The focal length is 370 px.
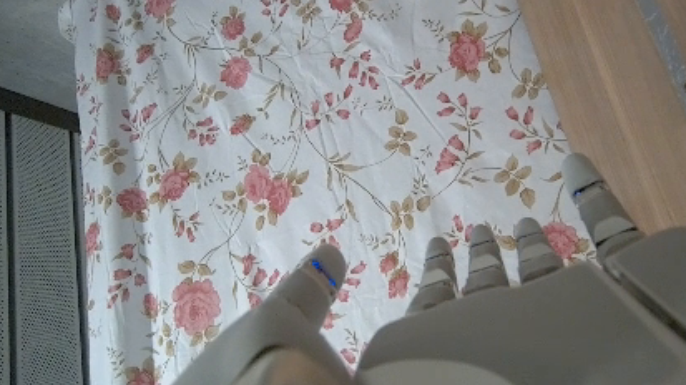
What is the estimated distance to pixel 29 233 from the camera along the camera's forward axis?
1.349 meters

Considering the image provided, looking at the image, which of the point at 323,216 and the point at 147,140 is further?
the point at 147,140

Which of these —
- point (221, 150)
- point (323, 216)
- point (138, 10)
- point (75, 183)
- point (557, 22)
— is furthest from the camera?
point (75, 183)

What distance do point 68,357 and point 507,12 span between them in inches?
59.39

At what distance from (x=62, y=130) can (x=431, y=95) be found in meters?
1.556

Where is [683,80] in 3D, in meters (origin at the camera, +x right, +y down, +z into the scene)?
(0.211, -0.064, 0.202)

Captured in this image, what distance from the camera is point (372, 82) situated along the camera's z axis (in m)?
0.598

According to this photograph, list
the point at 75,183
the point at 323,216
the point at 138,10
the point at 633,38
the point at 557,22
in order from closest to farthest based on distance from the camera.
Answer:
the point at 633,38 < the point at 557,22 < the point at 323,216 < the point at 138,10 < the point at 75,183

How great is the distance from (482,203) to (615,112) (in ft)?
0.705

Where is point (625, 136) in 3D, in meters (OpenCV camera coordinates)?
(0.250, -0.045, 0.295)

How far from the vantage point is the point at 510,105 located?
0.502 m

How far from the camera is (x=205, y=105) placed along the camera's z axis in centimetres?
72.0

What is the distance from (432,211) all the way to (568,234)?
181mm

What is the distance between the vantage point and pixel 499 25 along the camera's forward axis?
52.9cm

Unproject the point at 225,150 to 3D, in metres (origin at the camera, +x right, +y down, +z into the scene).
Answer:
(-0.200, -0.068, 0.682)

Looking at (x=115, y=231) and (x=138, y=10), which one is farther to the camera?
(x=138, y=10)

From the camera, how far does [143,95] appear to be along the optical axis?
77.8cm

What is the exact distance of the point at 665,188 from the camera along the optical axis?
0.254m

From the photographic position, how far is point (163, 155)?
0.721m

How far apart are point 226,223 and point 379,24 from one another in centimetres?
39.6

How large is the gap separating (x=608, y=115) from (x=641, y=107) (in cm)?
6.6

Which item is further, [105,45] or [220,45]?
[105,45]

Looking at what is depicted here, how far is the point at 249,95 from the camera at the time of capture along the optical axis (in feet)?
2.259
